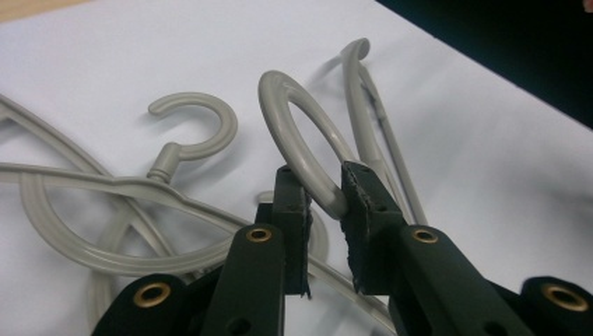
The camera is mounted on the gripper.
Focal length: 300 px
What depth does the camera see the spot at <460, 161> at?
288 mm

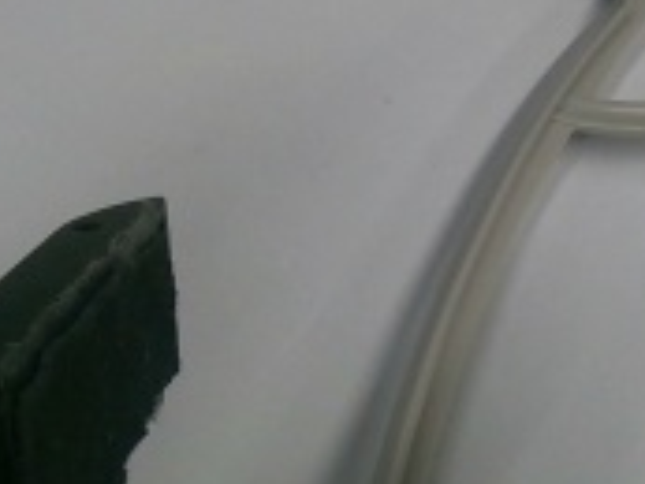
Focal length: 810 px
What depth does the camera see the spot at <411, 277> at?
174 mm

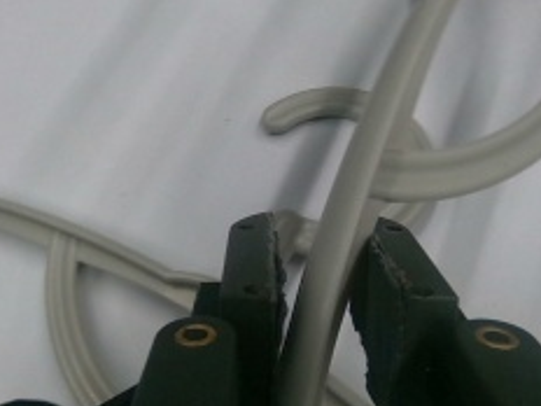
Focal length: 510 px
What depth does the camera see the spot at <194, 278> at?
155 mm

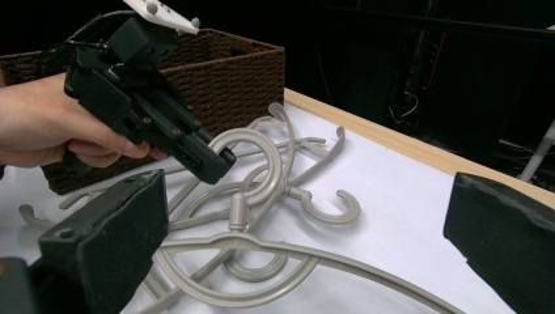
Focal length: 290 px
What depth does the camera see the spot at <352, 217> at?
301 mm

